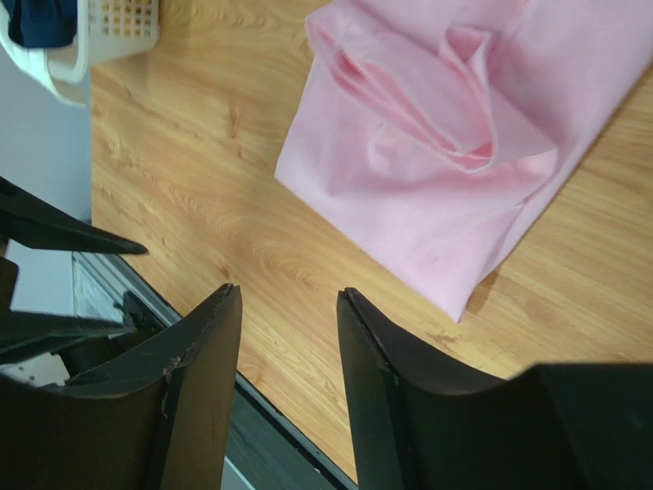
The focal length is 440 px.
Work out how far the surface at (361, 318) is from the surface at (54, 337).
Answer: 19.0 cm.
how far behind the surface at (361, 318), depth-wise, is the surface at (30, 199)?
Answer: 10.5 cm.
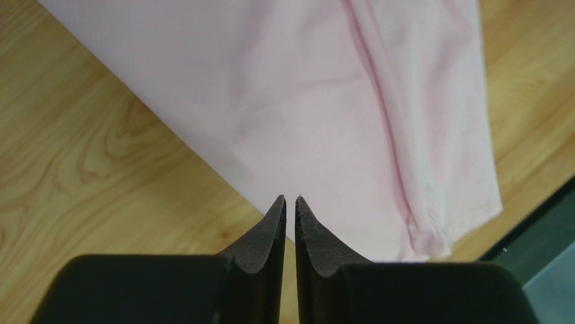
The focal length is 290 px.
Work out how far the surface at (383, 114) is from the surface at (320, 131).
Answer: 5.0 cm.
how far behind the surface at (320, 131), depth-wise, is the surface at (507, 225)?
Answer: 14.9 cm.
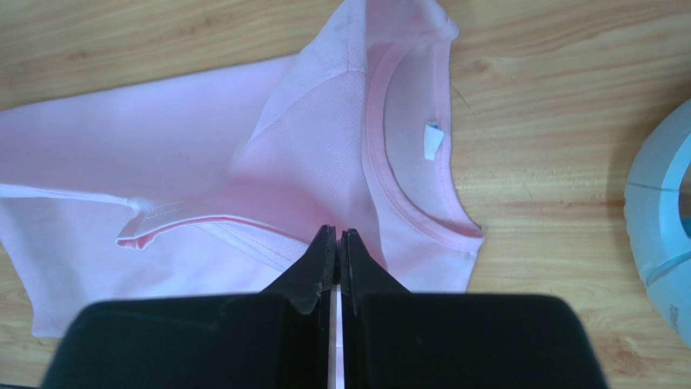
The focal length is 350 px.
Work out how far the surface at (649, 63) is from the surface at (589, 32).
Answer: 4.4 cm.
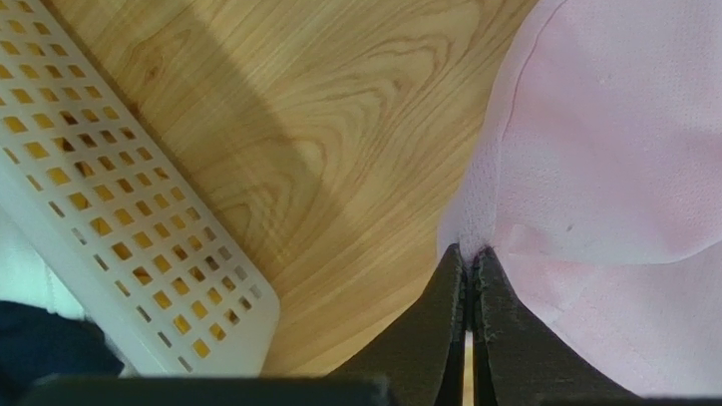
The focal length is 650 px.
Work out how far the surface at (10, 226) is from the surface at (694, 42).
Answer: 21.9 cm.
